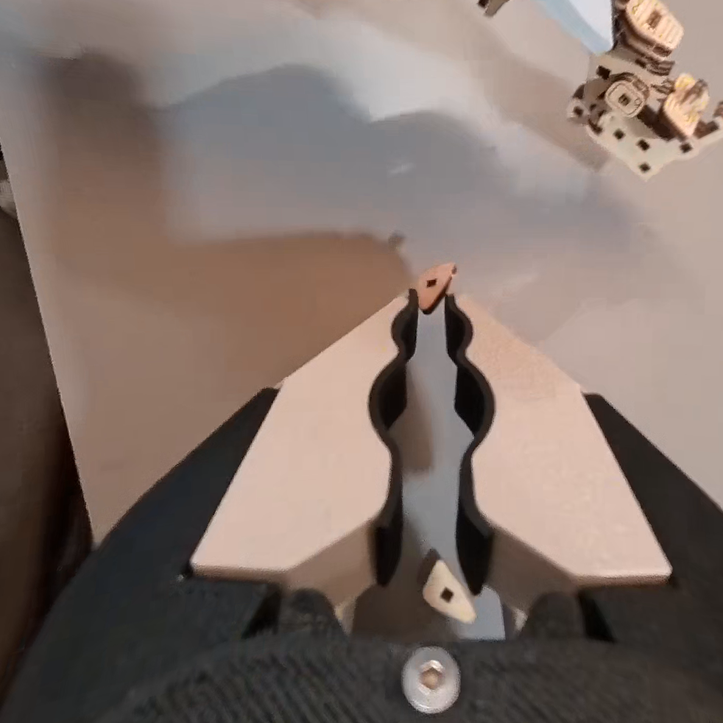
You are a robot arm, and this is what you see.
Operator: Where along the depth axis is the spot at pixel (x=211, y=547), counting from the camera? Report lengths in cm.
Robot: around 7.2 cm
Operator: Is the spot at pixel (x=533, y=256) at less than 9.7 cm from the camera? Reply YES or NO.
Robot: NO
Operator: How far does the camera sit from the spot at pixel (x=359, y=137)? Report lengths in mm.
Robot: around 200 mm
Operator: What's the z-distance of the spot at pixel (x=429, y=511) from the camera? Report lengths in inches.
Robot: around 6.2 in
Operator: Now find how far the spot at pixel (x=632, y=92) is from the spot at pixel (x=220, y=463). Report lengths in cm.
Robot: around 15.2 cm
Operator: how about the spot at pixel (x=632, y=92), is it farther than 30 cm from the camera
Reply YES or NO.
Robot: NO
